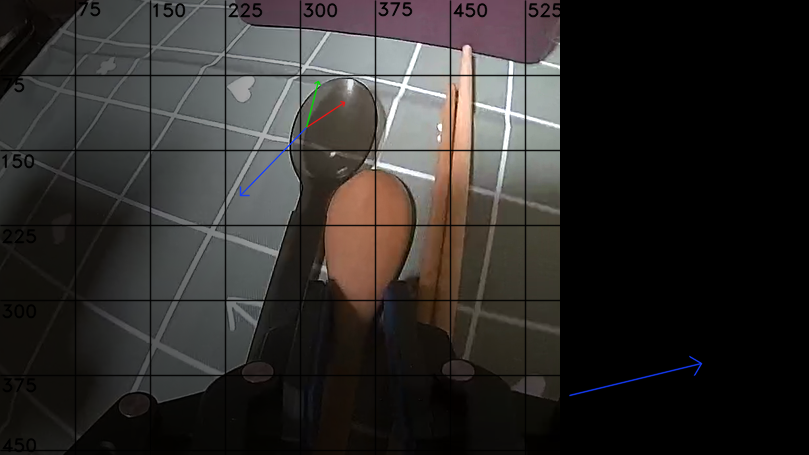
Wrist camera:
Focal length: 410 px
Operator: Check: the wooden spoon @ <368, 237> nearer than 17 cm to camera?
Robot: Yes.
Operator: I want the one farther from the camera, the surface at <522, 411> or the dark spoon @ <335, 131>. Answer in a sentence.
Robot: That would be the dark spoon @ <335, 131>.
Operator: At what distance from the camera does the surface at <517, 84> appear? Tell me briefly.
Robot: Roughly 16.3 cm from the viewpoint.
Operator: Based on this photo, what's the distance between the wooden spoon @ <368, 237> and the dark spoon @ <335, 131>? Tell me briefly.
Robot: About 5.4 cm apart.
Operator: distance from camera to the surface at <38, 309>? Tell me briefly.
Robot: About 15.1 cm from the camera.
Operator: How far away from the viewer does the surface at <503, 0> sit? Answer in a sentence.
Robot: I'd estimate 14.4 cm.
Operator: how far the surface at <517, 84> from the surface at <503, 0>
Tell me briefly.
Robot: 4.2 cm or so.
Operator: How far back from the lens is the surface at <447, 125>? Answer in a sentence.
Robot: The surface at <447, 125> sits about 15.2 cm away.
